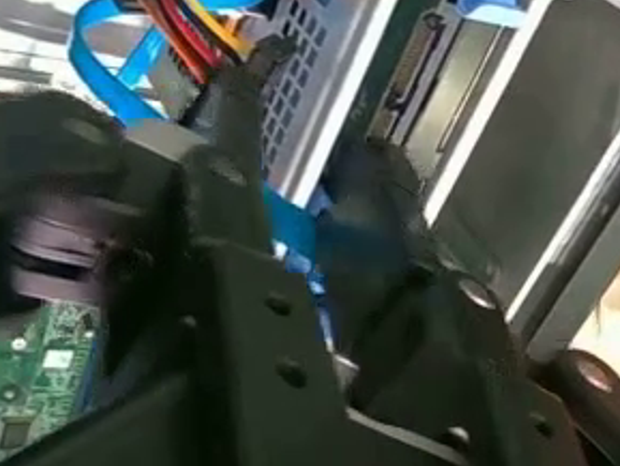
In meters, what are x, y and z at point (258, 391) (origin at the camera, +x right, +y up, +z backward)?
(-0.005, -0.014, -0.078)

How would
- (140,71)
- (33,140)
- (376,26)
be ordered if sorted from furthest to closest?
(140,71), (376,26), (33,140)

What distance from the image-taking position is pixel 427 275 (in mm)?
126

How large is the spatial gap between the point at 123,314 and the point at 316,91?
0.452 feet

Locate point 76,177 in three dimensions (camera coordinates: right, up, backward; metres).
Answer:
(-0.028, 0.007, -0.099)

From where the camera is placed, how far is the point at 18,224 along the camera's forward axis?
9.9 centimetres

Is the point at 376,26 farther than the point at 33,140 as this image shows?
Yes

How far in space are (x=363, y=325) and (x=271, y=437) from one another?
2.23 inches

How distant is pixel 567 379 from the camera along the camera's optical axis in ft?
0.394

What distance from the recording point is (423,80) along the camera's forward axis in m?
0.221

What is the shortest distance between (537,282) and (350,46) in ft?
0.324

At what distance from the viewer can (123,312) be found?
0.108 meters

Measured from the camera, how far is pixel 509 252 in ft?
0.975

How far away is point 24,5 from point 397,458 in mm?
282

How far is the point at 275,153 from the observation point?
25.0 cm

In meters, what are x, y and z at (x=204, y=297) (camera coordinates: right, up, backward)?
(-0.011, -0.007, -0.091)

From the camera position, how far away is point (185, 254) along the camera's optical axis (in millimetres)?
100

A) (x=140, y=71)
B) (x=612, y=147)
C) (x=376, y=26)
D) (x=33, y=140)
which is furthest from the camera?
(x=140, y=71)

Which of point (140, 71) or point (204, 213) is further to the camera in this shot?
point (140, 71)

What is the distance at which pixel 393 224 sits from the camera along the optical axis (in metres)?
0.137

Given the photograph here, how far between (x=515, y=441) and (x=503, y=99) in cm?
23.2

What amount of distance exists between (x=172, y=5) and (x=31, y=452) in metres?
0.124

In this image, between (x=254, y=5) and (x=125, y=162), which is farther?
(x=254, y=5)
